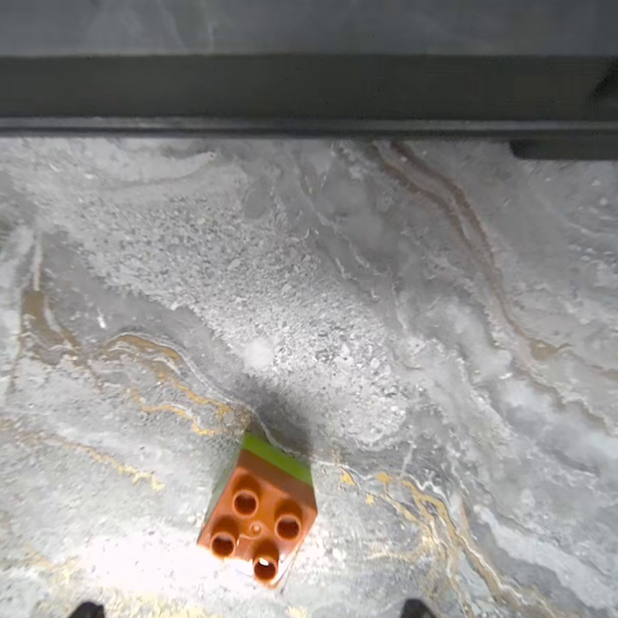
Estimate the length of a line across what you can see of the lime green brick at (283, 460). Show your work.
Physical size ≈ 3.1 cm
Edges: (244, 438), (311, 476)
Size in the image = sqrt((311 - 244)^2 + (476 - 438)^2) = 77 px
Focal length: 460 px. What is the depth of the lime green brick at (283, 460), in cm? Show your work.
Depth = focal length * physical size / size in the image = 460 * 3.1 / 77 = 18.5 cm
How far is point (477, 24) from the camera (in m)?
0.101
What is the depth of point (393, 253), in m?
0.179
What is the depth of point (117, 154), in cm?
18.0
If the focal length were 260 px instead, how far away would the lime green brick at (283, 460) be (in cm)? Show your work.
Depth = focal length * physical size / size in the image = 260 * 3.1 / 77 = 10.5 cm
